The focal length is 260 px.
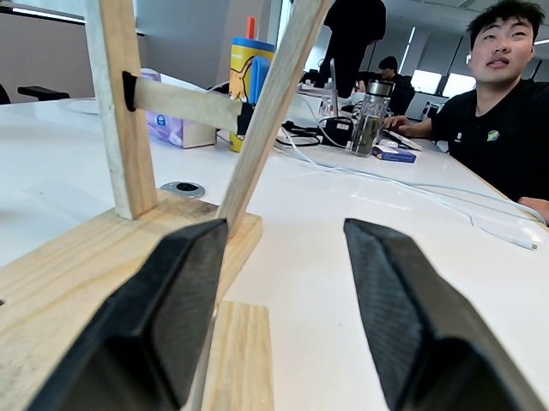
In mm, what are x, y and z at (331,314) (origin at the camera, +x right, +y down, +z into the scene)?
(41, 76, 203)

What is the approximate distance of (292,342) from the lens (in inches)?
7.02

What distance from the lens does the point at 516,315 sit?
9.42 inches

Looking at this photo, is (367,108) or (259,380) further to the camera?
(367,108)

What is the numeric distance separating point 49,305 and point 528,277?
1.477 feet

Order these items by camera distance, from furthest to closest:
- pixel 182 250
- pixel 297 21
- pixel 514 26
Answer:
pixel 514 26 > pixel 297 21 > pixel 182 250

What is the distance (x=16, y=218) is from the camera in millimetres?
243

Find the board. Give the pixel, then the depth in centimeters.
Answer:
[78,283], 16.5 centimeters

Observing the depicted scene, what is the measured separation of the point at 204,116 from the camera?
20.9 centimetres

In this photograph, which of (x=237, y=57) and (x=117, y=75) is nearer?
(x=117, y=75)

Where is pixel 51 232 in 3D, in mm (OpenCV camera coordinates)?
(-207, 14, 235)

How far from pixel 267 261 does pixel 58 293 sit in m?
0.153

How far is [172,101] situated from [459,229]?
16.18 inches

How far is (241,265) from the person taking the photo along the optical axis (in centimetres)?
23.2

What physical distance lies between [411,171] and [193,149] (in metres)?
0.514

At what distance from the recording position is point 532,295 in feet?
0.886

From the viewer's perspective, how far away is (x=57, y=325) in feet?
0.458

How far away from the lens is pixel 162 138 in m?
0.534
